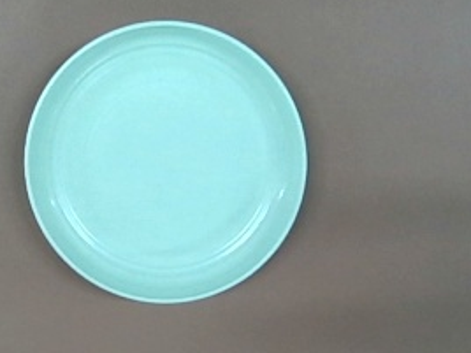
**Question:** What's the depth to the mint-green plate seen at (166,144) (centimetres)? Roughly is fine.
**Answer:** 49 centimetres

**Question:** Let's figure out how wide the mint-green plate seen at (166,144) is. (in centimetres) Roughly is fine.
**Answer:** 20 centimetres

